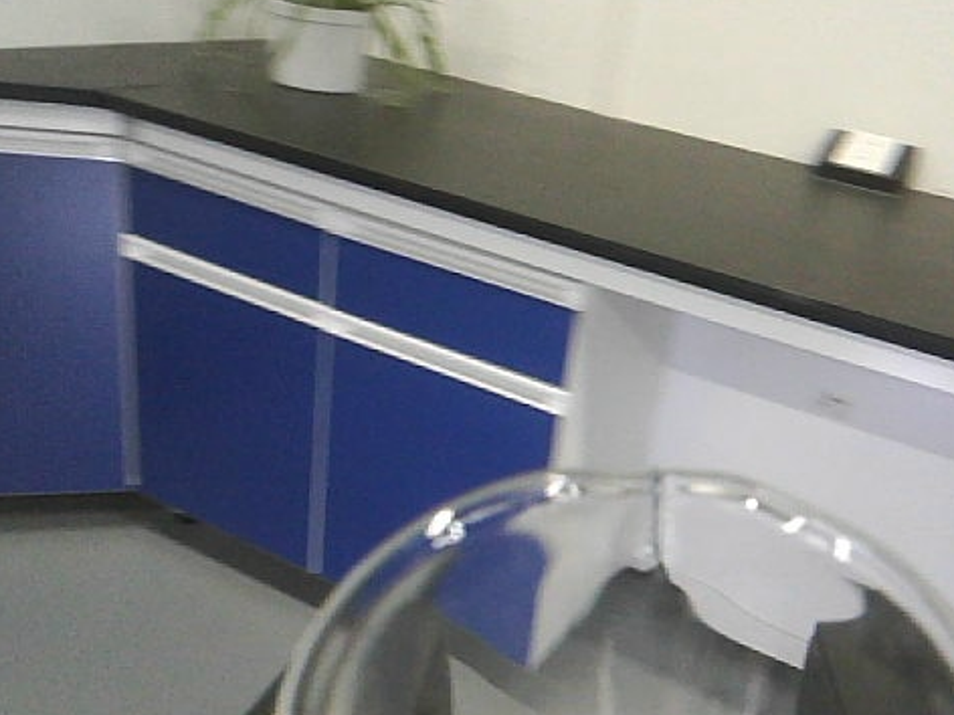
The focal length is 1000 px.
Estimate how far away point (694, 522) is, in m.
0.11
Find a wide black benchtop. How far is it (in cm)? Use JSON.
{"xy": [647, 196], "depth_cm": 137.5}
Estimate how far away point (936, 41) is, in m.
1.61
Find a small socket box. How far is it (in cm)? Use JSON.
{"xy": [868, 158], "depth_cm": 165.4}
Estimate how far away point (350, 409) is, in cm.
146.4
